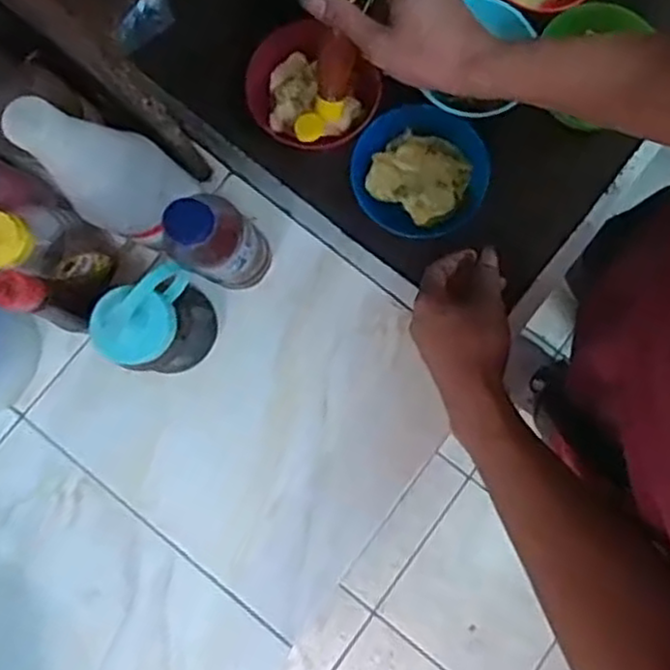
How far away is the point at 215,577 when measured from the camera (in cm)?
64.1

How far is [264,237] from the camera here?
2.101ft

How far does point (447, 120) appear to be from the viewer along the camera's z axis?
1.941ft

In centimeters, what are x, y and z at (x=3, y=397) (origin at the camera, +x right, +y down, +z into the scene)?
(-28.0, 4.9, 66.4)

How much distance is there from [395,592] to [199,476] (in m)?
0.850

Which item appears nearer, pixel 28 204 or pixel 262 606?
pixel 28 204

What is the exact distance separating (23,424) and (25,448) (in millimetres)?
20

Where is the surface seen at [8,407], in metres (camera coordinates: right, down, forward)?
(-0.276, 0.057, 0.665)

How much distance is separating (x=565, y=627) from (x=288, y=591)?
0.287m

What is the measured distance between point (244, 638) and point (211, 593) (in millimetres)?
45

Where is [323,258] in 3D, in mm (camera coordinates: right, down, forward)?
(-9, -70, 636)

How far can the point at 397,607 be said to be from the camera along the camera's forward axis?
1.387 m

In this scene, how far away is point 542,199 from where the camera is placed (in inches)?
24.86

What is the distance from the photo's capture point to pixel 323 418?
2.105 feet

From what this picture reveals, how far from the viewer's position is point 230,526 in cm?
64.5

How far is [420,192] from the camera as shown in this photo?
59.7cm

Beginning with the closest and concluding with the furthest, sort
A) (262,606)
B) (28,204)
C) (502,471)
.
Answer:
(502,471) < (28,204) < (262,606)

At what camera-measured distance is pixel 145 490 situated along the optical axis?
648mm

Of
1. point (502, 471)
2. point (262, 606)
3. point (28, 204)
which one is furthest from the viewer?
point (262, 606)

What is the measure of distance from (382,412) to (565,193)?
0.261m

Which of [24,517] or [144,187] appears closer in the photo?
[144,187]

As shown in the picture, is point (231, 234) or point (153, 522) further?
point (153, 522)

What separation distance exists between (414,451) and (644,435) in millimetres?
262
